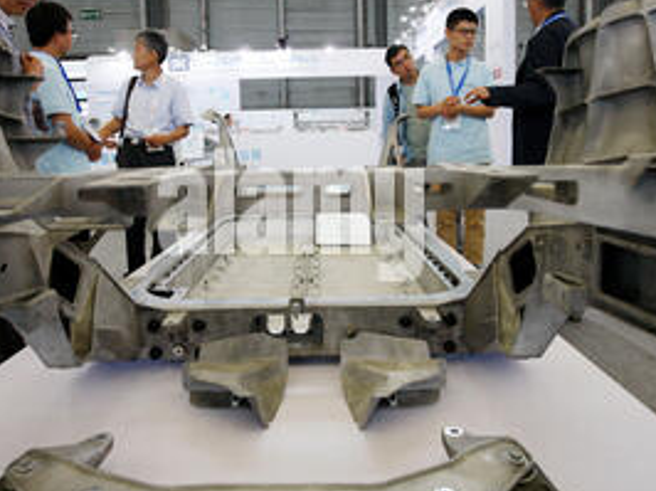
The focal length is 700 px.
Operator: Looking at the picture, what's the actual width of the black trousers at [141, 223]? Roughly is fine.
Robot: approximately 1 foot
Operator: Is the man in white shirt at [149, 127] small enough across to fit a 0.76 feet opening?
Robot: no
Operator: How long is the man in white shirt at [149, 127]? Roughly is fine.
Robot: approximately 5 feet
